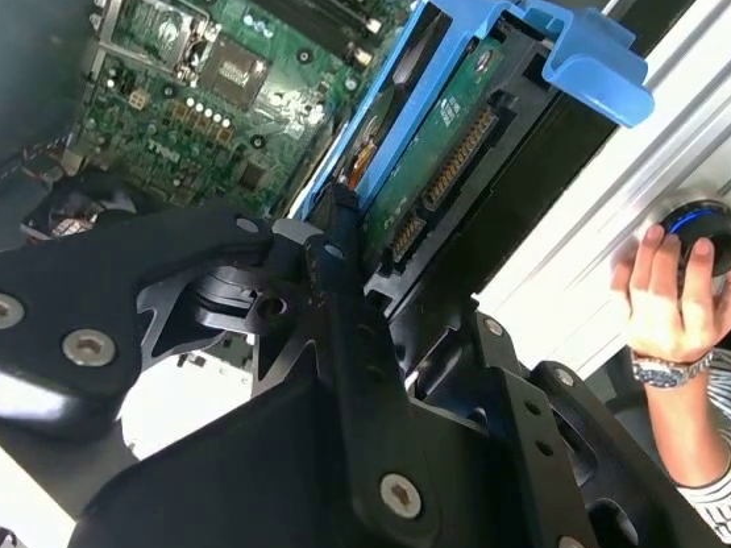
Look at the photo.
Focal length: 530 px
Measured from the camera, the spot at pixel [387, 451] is 69 millimetres away.
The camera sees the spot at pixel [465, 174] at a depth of 119 millimetres.
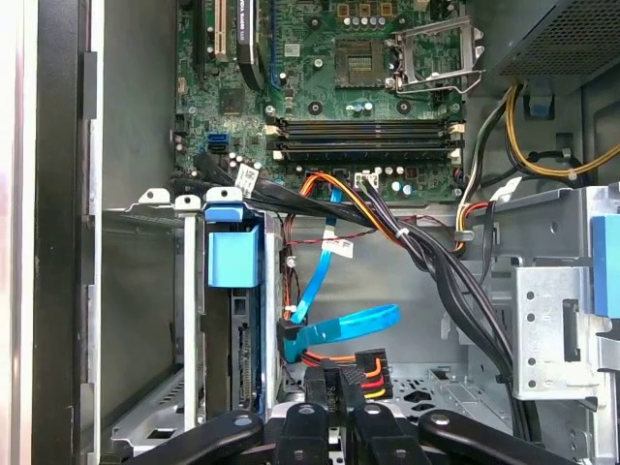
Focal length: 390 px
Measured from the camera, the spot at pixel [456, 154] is 302 millimetres away.
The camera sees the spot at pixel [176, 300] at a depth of 336 millimetres.
